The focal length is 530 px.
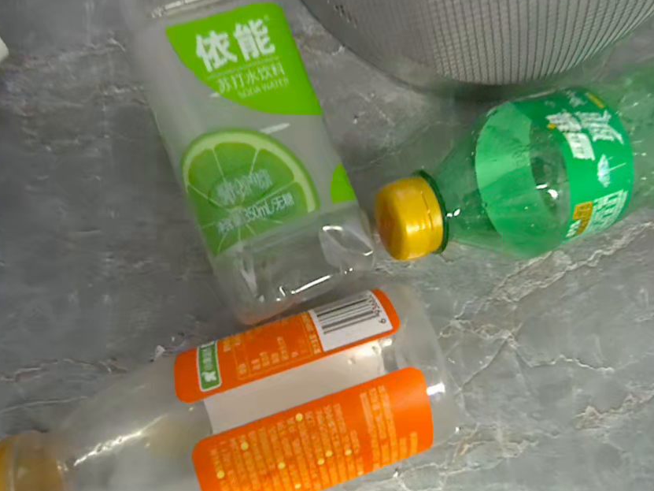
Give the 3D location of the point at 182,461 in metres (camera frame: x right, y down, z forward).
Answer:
(-0.043, 0.061, 0.157)

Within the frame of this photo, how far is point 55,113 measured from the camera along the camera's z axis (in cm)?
22.2

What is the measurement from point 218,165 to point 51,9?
11.8 cm

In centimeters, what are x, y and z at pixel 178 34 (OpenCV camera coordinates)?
(-4.9, -6.5, 18.0)

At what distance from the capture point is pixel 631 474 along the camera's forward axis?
0.250 meters

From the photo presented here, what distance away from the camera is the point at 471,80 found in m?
0.247

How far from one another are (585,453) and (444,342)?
0.087 m

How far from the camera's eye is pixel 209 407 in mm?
162

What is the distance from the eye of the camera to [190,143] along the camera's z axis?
0.581ft

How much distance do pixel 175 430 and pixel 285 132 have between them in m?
0.096

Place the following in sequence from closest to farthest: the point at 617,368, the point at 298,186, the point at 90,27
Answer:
the point at 298,186 < the point at 90,27 < the point at 617,368

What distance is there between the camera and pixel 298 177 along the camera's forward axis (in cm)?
17.8

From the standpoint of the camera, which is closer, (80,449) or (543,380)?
(80,449)

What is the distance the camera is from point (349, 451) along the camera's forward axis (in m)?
0.165

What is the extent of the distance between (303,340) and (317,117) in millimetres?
73

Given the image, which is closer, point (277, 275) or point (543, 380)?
point (277, 275)

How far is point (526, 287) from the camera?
9.99 inches
